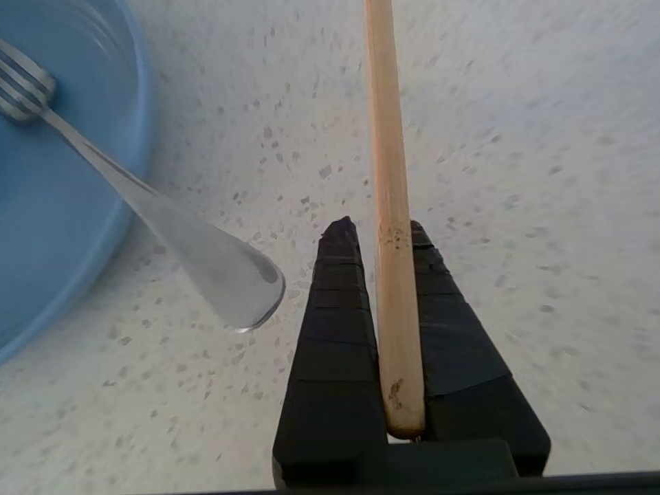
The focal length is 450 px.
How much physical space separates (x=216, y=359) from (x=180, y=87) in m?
0.120

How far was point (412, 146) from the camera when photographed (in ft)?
0.551

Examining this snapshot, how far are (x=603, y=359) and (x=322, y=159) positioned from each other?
11.9cm

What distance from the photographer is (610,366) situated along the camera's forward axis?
0.136m

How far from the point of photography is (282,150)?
0.181 metres

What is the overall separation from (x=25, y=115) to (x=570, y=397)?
0.241 metres

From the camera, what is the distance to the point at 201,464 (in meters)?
0.157

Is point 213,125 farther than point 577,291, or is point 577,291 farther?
point 213,125

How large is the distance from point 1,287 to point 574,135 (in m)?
0.230

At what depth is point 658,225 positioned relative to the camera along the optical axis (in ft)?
0.468

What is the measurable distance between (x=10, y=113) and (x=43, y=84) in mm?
19

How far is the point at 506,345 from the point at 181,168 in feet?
0.471

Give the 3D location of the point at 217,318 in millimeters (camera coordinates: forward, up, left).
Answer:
(170, -27, 42)

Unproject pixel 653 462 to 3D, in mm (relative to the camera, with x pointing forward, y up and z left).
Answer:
(128, -63, -95)

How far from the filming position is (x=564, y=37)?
16.5 cm

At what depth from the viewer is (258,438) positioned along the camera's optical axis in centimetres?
15.5

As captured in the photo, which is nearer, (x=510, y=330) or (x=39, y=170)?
(x=510, y=330)

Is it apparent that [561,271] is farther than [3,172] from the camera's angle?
No

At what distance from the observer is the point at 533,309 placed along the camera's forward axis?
14.5cm

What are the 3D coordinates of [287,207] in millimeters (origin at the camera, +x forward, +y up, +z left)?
(174, 15, 16)

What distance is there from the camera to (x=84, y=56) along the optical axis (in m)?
0.204
